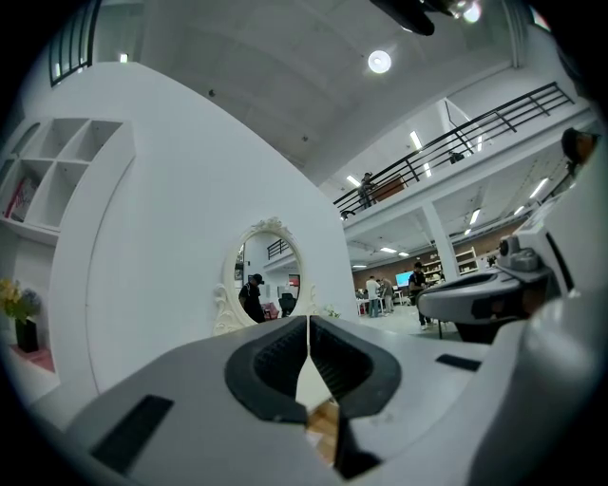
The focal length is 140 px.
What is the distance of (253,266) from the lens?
0.798 meters

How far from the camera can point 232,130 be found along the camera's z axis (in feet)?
3.313

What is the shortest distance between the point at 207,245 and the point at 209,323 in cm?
39.3

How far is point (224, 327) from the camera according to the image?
1.857 feet

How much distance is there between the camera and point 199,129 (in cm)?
79.6

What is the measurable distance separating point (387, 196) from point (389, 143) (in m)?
2.575

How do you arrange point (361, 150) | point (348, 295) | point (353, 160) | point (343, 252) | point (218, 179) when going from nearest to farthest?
point (218, 179) → point (348, 295) → point (343, 252) → point (361, 150) → point (353, 160)

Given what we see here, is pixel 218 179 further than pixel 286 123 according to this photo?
No

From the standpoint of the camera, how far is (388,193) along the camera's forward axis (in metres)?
3.051

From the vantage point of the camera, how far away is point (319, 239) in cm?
123.5

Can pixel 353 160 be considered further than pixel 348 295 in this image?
Yes

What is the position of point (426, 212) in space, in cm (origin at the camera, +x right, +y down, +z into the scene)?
(227.8, -59.3, 216.2)

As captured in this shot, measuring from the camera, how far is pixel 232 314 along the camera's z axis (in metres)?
0.606

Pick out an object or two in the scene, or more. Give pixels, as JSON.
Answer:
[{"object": "oval mirror", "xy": [269, 275]}]

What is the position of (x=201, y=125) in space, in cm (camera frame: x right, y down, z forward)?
(-83.2, -96.6, 81.5)

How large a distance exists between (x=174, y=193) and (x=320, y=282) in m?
1.130

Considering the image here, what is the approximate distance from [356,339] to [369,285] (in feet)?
20.136

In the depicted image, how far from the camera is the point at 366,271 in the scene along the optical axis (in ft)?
21.397
